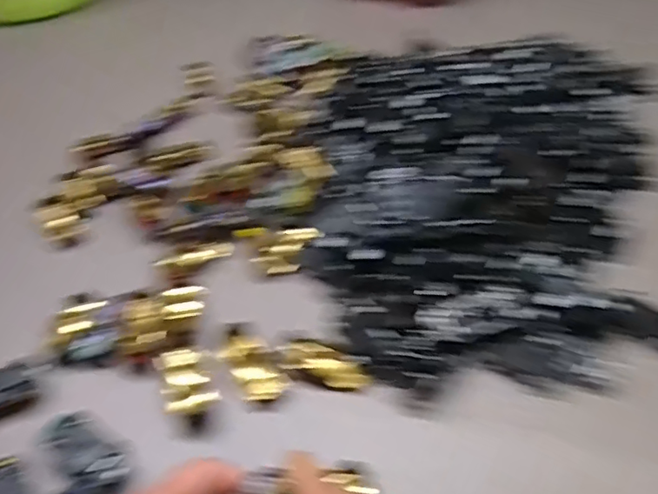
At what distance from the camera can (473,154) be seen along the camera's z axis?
546 mm

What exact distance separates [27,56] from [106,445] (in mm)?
869

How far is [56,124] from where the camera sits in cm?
115.8

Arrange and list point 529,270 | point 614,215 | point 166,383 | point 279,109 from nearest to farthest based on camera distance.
1. point 166,383
2. point 529,270
3. point 614,215
4. point 279,109

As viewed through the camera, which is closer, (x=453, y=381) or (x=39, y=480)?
(x=39, y=480)

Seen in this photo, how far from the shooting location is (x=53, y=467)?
0.373 metres

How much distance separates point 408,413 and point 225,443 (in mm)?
130

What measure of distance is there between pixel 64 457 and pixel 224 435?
106mm

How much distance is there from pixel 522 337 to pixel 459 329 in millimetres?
49

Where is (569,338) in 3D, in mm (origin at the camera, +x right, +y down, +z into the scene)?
(176, 67, 449)

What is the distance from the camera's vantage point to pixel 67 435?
15.28 inches

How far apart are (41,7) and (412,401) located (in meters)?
0.938

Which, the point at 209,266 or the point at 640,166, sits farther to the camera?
the point at 640,166

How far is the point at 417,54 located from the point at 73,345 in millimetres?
499

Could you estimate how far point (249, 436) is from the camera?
1.342 ft

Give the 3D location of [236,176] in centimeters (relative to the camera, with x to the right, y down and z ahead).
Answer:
(-9.5, -7.3, 60.9)

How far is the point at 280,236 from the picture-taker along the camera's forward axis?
0.543 meters

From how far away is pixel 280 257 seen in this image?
0.529 metres

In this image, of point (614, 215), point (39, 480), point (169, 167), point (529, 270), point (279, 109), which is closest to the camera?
point (39, 480)

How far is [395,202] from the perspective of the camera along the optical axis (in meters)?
0.516

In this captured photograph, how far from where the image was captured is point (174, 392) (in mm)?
426

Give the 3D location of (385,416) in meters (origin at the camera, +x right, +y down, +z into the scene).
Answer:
(0.039, 0.120, 0.423)
